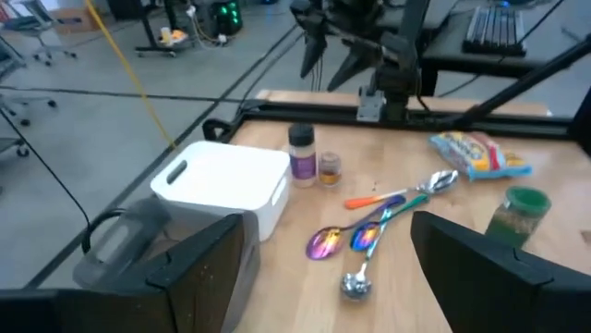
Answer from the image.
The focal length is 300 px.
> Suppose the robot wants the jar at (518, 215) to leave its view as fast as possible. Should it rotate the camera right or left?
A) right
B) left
B) left
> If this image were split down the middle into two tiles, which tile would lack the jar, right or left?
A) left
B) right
A) left
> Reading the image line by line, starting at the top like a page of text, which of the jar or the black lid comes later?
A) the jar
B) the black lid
A) the jar
